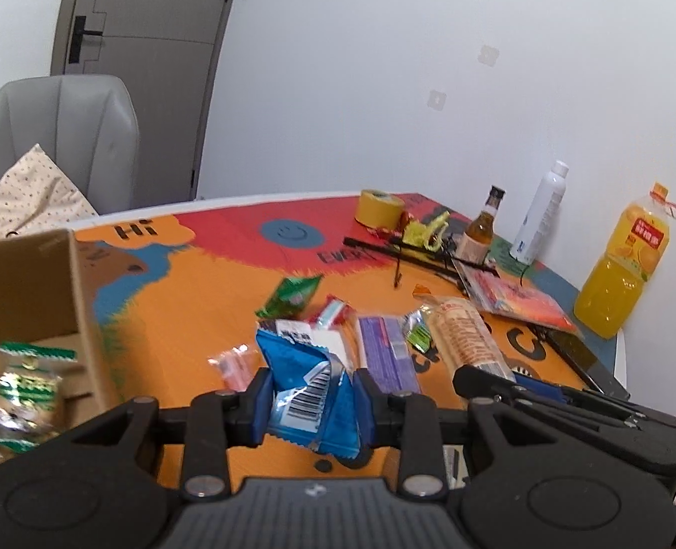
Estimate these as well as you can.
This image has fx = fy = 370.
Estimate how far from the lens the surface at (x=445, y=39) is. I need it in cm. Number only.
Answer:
85.8
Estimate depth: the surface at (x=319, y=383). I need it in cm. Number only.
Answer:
14.3
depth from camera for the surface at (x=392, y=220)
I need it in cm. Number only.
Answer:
63.0
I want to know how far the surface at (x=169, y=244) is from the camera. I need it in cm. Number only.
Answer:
42.4
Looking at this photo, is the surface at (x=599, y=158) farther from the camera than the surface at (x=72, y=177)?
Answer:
No
